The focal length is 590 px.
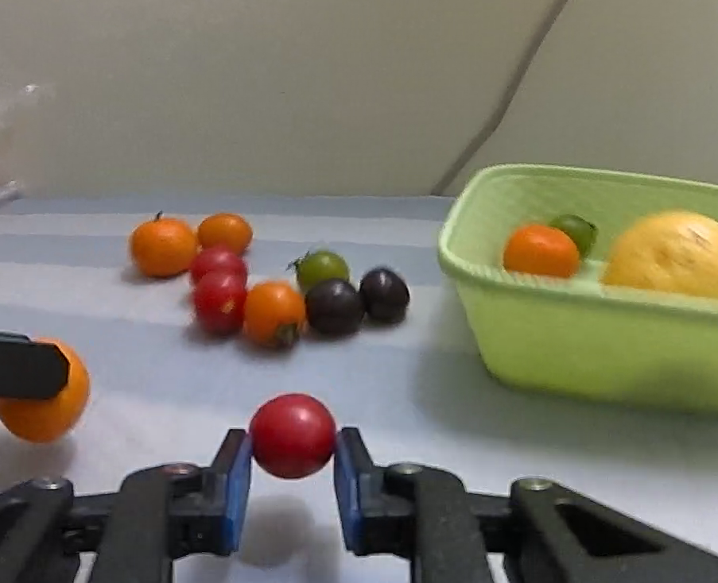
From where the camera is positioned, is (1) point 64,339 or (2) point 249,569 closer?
(2) point 249,569

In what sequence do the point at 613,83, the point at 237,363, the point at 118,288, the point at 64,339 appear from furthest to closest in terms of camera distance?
the point at 613,83 → the point at 118,288 → the point at 64,339 → the point at 237,363

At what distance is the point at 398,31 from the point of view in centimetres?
43.1

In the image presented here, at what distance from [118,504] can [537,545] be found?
0.062 meters

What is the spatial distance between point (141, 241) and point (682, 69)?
423 millimetres

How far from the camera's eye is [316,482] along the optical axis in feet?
0.615

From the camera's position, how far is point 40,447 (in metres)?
0.200

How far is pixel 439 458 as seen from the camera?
19.5cm

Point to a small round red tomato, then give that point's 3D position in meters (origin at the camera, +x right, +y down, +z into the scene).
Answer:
(293,436), at (-0.015, 0.033, 0.130)

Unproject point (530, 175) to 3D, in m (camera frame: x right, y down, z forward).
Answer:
(0.100, -0.066, 0.329)

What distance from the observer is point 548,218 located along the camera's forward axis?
1.082ft

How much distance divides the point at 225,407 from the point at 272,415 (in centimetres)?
9.7

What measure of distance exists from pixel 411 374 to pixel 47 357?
5.52 inches

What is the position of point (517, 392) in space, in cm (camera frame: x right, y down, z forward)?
(6.2, 3.9, 22.4)

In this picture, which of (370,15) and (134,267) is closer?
(134,267)

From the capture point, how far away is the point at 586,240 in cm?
30.6

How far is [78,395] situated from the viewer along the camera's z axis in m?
0.181

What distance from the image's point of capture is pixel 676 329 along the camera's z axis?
6.91 inches
